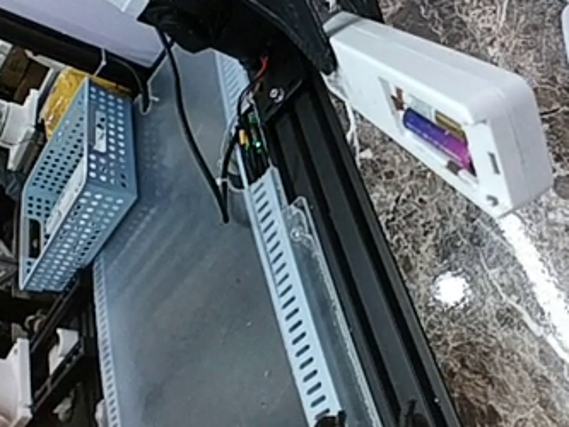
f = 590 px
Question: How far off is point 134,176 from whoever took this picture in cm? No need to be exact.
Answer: 77cm, roughly.

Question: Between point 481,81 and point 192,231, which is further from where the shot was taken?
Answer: It would be point 192,231.

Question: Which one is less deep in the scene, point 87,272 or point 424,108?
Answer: Point 424,108 is the nearer one.

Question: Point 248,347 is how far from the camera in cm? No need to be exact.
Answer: 51cm, roughly.

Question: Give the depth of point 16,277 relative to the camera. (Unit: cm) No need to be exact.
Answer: Depth: 327cm.

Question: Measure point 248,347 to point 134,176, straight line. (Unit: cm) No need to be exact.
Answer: Best guess: 35cm.

